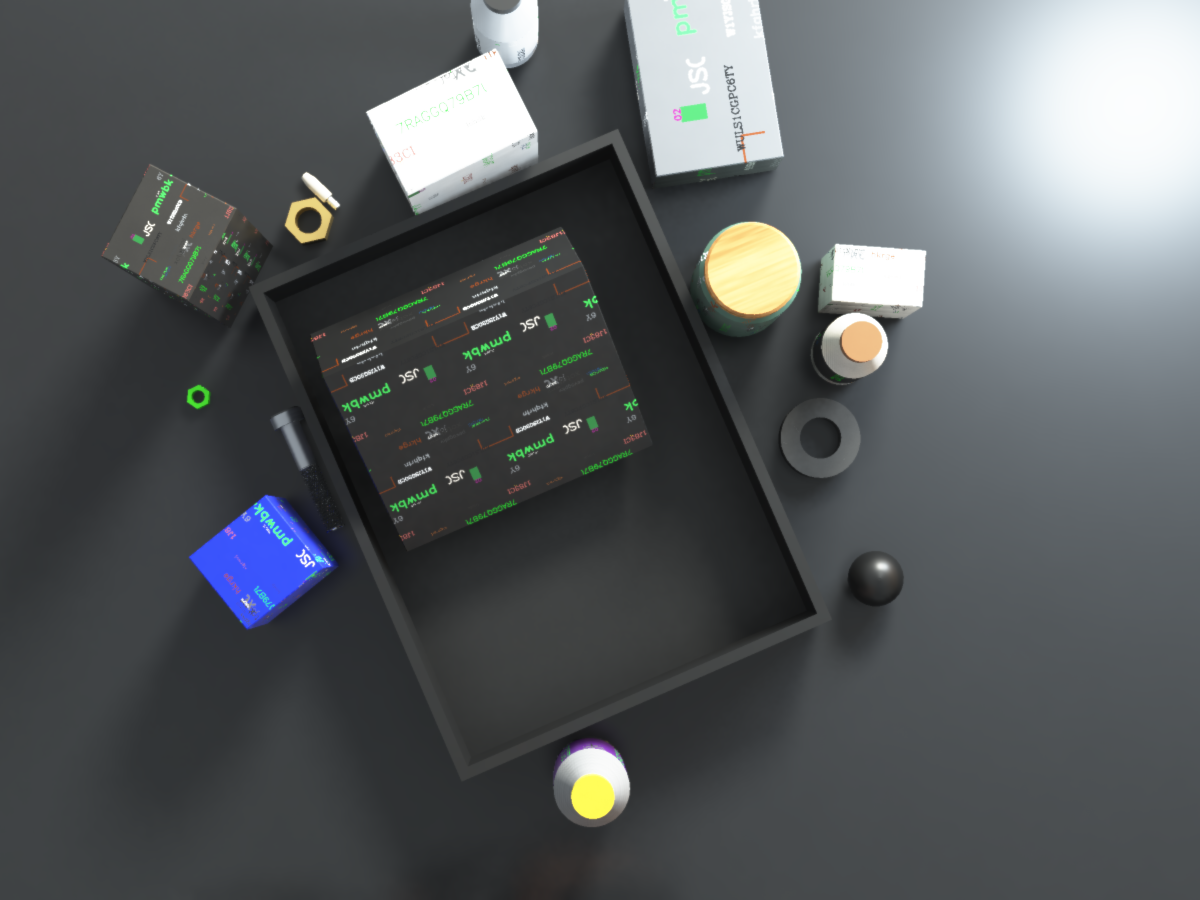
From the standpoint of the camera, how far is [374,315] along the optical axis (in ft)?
5.522

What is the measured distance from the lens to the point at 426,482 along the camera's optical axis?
1699 mm

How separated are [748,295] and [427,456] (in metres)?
0.262

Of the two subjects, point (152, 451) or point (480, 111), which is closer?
point (480, 111)

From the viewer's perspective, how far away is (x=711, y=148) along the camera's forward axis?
68.41 inches

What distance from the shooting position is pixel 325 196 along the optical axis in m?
1.784

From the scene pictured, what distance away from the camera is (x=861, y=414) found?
1.795 m

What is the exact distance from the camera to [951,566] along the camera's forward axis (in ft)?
5.879

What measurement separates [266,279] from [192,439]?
0.153m

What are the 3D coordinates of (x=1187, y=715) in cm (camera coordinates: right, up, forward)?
(45.7, -20.7, 179.1)

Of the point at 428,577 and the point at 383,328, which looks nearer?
the point at 383,328

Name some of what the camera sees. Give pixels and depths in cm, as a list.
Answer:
- box (264, 561): 165.9 cm
- bottle (849, 349): 167.3 cm

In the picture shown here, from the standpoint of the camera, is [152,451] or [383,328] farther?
[152,451]

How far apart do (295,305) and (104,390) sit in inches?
6.37

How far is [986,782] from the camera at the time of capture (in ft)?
5.860

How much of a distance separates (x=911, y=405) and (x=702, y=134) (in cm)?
26.9

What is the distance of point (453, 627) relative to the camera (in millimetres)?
1779

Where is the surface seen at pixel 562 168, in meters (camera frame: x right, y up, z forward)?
(-0.028, 0.213, 1.740)
